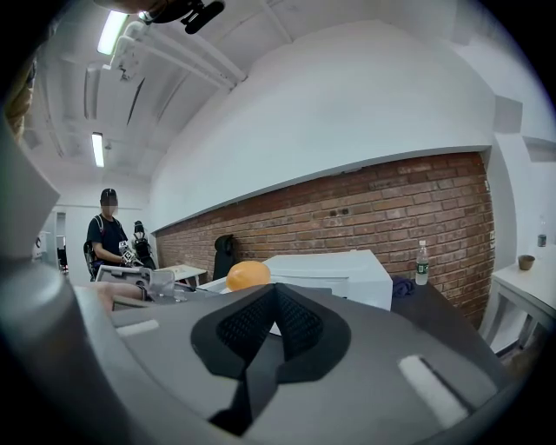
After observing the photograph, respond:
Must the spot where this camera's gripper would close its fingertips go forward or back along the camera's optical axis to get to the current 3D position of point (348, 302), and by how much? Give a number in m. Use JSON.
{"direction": "back", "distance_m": 0.036}

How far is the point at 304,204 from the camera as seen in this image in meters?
0.849

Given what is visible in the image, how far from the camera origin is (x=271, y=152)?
817 millimetres

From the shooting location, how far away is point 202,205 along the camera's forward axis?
1228 millimetres

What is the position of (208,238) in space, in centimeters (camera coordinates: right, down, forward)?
(-79.0, 20.4, 141.1)

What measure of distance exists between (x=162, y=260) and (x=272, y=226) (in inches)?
139.25

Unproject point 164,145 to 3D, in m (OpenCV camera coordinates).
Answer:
(-2.357, -1.579, 2.013)

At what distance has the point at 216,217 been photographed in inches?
52.22

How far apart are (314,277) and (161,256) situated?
4.017 metres

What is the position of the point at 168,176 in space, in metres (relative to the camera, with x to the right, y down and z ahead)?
(-1.957, -0.813, 1.908)

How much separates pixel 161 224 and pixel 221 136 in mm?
2271

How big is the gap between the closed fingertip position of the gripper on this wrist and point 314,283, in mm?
271

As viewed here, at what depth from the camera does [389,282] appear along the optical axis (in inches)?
8.33

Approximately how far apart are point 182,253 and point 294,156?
7.300 ft

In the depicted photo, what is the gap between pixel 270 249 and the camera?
98.6cm

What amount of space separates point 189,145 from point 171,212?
106.4 cm

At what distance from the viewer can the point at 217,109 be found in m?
1.190

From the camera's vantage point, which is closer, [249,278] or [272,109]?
[249,278]

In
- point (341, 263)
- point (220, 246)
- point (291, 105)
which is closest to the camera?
point (341, 263)

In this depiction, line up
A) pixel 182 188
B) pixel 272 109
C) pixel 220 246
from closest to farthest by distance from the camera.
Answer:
1. pixel 272 109
2. pixel 220 246
3. pixel 182 188

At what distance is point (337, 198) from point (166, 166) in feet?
10.105

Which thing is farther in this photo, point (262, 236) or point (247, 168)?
point (262, 236)

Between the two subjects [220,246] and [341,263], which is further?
[220,246]

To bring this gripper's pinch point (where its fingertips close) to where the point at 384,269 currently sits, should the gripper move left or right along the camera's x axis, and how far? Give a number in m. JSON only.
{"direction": "right", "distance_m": 0.275}

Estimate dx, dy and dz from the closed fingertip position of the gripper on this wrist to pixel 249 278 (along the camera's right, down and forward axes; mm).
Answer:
(-46, 58, 132)

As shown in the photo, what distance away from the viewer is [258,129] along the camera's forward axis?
87.5cm

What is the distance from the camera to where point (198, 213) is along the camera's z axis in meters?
1.334
